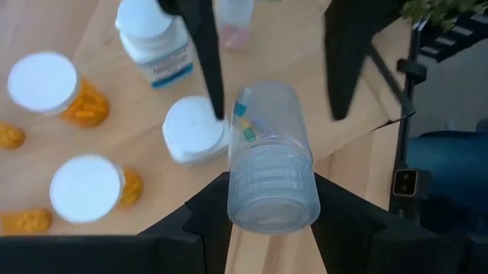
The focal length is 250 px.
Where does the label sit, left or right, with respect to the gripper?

left

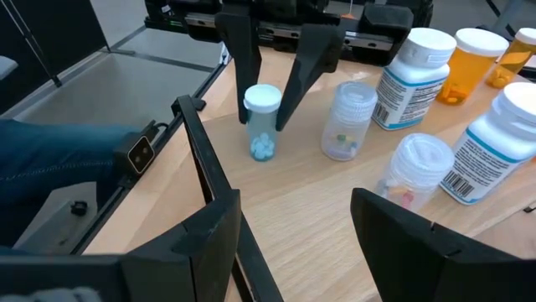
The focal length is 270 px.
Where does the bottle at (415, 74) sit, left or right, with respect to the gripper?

right

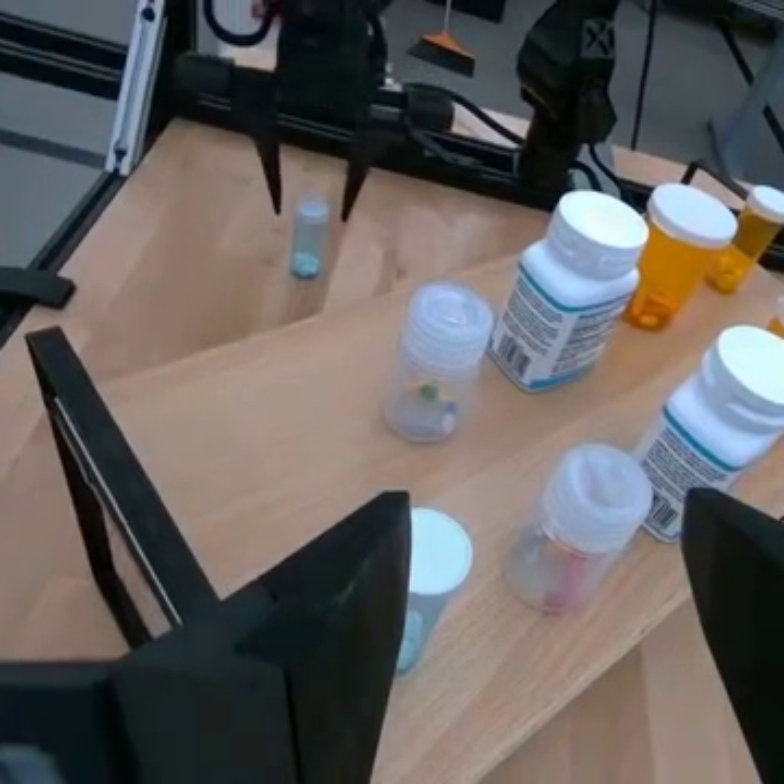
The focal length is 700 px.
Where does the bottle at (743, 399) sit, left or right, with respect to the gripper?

right

